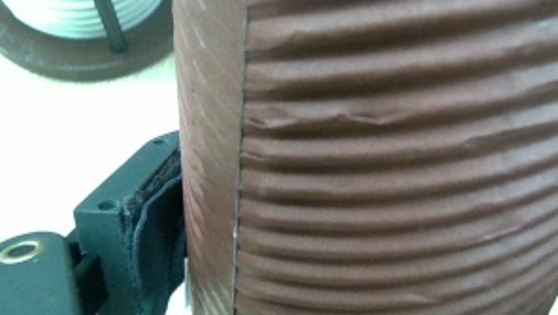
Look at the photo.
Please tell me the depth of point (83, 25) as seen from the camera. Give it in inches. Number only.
7.4

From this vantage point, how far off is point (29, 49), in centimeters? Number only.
19.5

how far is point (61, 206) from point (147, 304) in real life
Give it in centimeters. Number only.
12.4

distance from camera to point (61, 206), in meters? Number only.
0.182

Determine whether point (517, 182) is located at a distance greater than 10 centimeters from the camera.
No

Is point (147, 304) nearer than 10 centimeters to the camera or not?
Yes

